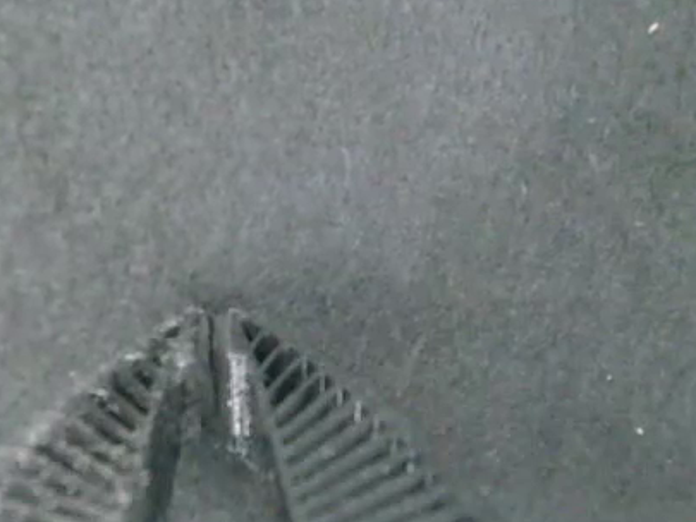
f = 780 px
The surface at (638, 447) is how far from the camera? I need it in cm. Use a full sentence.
From the lens, the surface at (638, 447) is about 14.3 cm away.
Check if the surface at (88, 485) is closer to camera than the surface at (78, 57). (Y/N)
Y
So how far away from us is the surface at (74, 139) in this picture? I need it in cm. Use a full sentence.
Along the camera's viewing axis, the surface at (74, 139) is 11.6 cm out.
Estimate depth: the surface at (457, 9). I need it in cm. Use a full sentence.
Judging by eye, the surface at (457, 9) is 12.6 cm from the camera.
